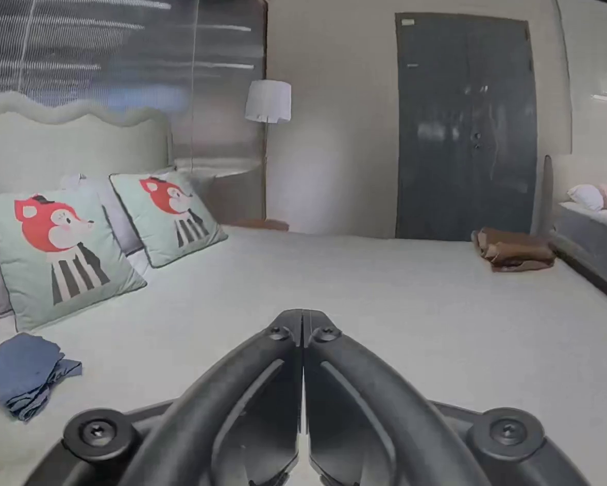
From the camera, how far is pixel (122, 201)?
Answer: Maybe 97 cm.
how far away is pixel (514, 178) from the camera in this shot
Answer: About 236 cm from the camera.
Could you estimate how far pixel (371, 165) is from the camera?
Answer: Pixel (371, 165) sits about 273 cm away.
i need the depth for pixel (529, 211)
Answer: Around 240 cm.
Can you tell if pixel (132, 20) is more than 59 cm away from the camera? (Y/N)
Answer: Y
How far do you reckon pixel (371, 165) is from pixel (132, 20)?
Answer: Close to 235 cm.
